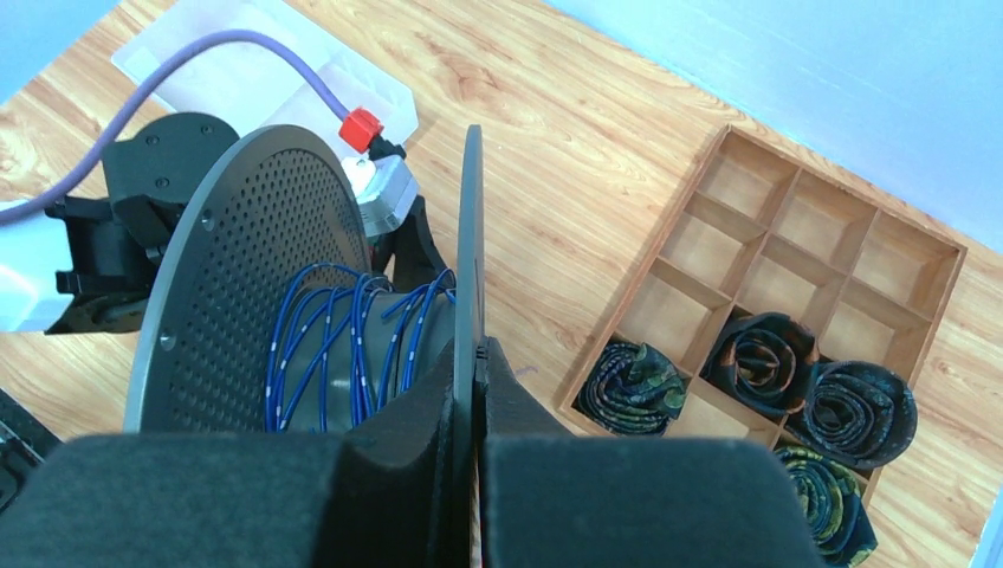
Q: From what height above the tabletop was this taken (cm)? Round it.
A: The camera is 51 cm above the tabletop.
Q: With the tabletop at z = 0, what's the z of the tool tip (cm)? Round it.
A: The fingertips are 36 cm off the tabletop.
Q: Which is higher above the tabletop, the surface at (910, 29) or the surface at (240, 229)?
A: The one that's higher is the surface at (240, 229).
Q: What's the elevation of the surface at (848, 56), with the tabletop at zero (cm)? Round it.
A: Relative to the tabletop, the height of the surface at (848, 56) is 12 cm.
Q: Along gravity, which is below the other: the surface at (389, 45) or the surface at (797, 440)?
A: Of the surface at (389, 45) and the surface at (797, 440), the surface at (389, 45) is lower.
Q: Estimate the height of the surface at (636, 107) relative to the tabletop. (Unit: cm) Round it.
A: Measured up from the tabletop, the surface at (636, 107) is at 0 cm.
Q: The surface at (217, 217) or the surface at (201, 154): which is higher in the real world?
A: Of the surface at (217, 217) and the surface at (201, 154), the surface at (217, 217) is higher.
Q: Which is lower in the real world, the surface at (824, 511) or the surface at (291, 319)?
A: The one that's lower is the surface at (824, 511).
